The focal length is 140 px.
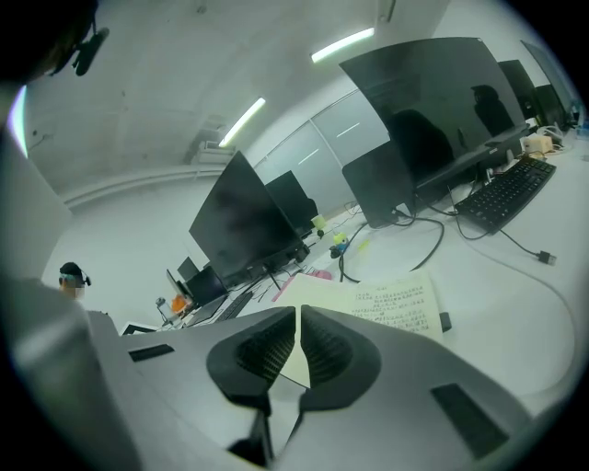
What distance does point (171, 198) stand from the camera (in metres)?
2.397

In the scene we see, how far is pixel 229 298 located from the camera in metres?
0.762

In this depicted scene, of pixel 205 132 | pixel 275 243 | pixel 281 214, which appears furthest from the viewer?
pixel 205 132

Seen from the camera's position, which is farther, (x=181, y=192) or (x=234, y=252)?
(x=181, y=192)

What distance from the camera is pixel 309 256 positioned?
660mm

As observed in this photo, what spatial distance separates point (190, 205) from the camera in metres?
2.726

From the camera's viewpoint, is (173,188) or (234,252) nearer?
(234,252)

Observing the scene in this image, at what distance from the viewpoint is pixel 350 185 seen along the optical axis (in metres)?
0.442

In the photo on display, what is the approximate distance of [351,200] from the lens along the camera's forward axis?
2862 millimetres

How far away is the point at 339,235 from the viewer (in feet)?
1.415

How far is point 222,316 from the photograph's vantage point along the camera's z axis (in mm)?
526

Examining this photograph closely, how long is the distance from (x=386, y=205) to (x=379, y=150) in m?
0.181

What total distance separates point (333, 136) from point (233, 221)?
9.890 feet

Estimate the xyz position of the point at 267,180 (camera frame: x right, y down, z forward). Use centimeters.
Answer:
(-75.5, -144.1, 338.9)

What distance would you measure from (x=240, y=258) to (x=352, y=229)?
0.549 meters

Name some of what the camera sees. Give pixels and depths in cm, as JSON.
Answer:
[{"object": "written page", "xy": [395, 304], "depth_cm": 18.4}]

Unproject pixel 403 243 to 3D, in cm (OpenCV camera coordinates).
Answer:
(28.5, 1.7, 32.0)

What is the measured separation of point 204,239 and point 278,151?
3.111 meters
